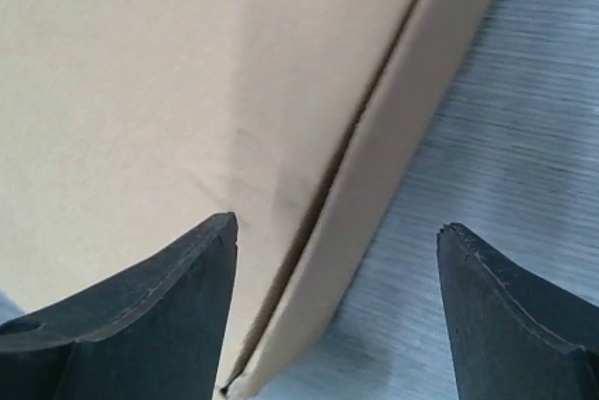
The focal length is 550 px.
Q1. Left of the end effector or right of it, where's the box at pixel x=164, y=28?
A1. Left, as far as I can tell.

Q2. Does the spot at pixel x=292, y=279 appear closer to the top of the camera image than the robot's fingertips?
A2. No.

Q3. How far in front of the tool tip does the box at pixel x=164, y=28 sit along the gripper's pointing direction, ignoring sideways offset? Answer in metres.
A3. That'd be 0.07 metres.

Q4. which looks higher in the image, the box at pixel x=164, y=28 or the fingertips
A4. The box at pixel x=164, y=28 is higher in the image.

